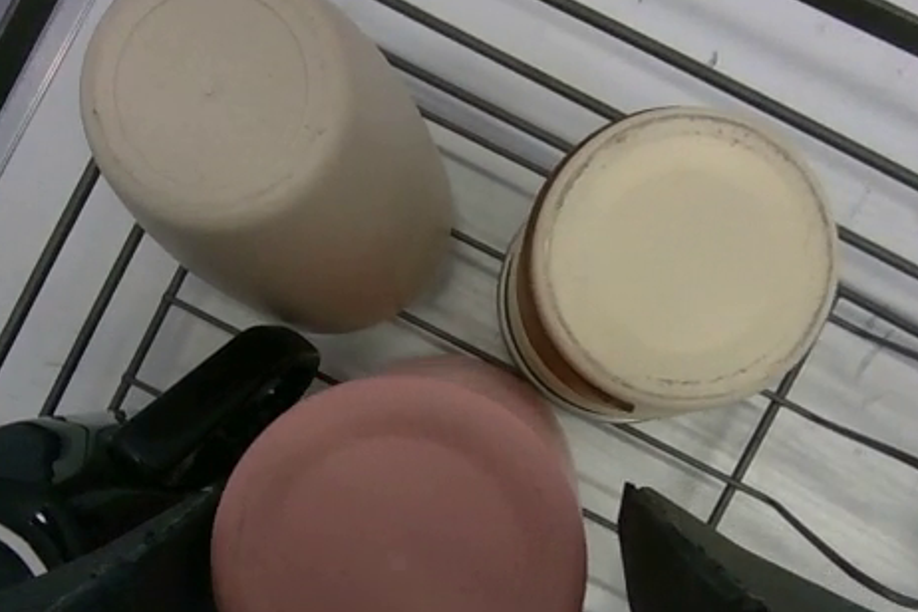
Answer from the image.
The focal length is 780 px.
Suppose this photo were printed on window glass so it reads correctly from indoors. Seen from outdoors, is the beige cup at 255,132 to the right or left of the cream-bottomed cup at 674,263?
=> Right
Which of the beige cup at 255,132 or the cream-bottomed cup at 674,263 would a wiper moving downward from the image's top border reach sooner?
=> The beige cup
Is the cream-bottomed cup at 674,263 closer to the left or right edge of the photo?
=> Right
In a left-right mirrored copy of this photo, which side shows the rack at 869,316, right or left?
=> Left
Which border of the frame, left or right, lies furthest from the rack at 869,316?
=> Left
